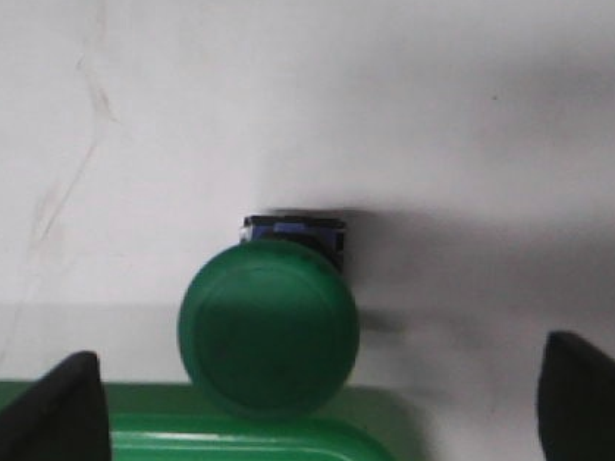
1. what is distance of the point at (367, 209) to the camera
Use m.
0.225 m
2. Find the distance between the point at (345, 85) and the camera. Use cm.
22.2 cm
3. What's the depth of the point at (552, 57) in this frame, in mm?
217 mm
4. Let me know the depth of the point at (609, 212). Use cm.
22.0 cm
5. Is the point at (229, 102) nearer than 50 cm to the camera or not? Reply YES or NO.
YES
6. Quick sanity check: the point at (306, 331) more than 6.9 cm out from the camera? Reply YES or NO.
YES
